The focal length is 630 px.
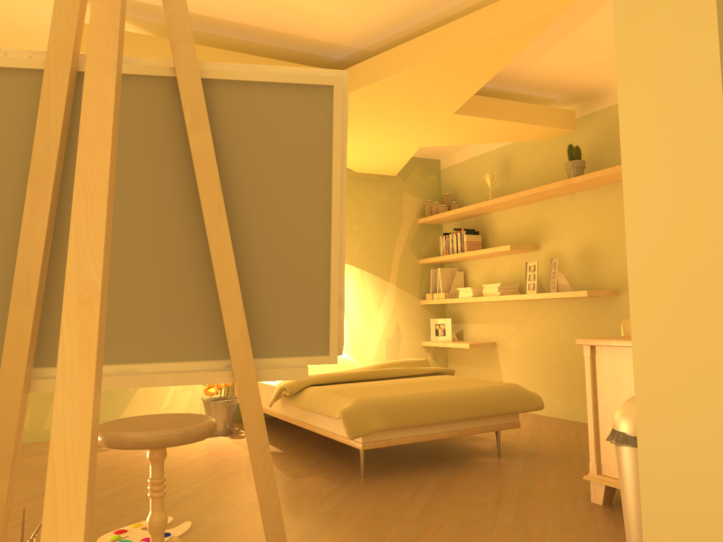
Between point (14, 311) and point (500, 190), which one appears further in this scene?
point (500, 190)

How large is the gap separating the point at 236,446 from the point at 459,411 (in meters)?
1.62

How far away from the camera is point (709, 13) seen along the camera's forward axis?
68.9 inches

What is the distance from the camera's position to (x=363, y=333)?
5.81m

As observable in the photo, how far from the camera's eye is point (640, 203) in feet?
6.37

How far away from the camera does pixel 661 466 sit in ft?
6.14

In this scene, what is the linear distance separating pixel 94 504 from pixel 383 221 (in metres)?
3.73

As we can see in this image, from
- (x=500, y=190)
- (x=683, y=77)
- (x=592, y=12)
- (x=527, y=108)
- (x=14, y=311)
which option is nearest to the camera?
(x=14, y=311)

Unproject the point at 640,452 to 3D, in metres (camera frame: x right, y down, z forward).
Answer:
(0.86, 0.56, 1.94)

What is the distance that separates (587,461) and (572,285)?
1643 mm

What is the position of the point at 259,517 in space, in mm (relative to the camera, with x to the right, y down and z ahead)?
(-436, 1053, 2673)

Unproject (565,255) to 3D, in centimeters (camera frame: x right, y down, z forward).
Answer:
(159, -12, 486)

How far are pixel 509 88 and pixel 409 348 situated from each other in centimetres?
267

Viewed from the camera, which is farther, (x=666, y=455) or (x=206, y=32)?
(x=206, y=32)

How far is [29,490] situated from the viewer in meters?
3.22

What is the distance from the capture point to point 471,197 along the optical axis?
5.90m

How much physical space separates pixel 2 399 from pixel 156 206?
20.6 inches

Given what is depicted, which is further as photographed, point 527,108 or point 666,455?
point 527,108

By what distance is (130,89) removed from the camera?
139 cm

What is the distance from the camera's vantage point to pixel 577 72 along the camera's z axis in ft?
13.5

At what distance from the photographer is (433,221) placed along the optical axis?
6058mm

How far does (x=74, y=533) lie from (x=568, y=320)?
14.8 feet

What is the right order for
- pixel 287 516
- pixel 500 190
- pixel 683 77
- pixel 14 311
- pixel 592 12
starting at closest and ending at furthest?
pixel 14 311 < pixel 683 77 < pixel 287 516 < pixel 592 12 < pixel 500 190
